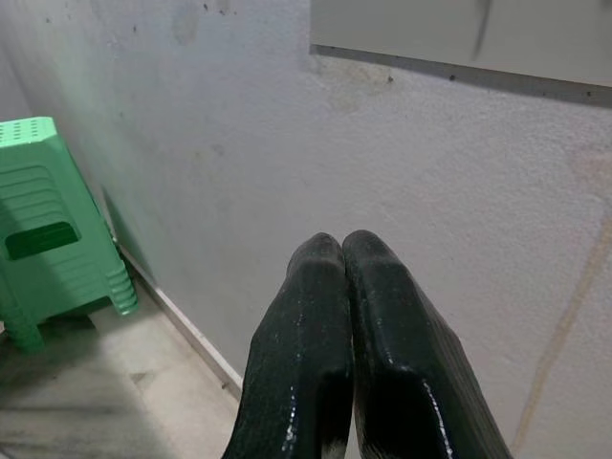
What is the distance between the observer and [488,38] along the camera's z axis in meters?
0.243

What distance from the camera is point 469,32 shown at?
249 mm

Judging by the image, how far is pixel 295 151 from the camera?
434 millimetres

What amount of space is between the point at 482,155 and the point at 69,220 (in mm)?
1066

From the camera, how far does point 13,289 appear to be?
3.286 feet

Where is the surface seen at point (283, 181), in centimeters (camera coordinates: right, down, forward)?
(-3.0, -5.4, 47.4)

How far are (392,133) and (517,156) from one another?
102 mm

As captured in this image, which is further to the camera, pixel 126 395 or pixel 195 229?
pixel 126 395

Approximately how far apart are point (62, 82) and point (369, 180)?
1.131 m

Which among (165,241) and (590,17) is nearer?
(590,17)

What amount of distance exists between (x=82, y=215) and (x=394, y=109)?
0.990 metres

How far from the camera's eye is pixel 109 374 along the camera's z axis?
1025 millimetres

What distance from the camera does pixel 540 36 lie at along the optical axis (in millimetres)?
221

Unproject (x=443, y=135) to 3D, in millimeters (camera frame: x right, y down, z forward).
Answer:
(102, -68, 292)

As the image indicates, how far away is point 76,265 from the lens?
1.064 metres

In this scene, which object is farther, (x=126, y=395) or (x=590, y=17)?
(x=126, y=395)

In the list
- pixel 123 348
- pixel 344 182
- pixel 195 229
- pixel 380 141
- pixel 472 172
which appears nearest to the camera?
pixel 472 172

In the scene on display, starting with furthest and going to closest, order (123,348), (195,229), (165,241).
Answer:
(123,348)
(165,241)
(195,229)

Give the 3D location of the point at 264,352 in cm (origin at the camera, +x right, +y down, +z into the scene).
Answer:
(-0.7, 2.0, 6.1)

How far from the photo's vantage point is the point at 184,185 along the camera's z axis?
0.731 meters

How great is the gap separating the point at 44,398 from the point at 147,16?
0.944 meters

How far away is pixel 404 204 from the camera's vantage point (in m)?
0.344

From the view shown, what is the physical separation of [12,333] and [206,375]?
0.536 m
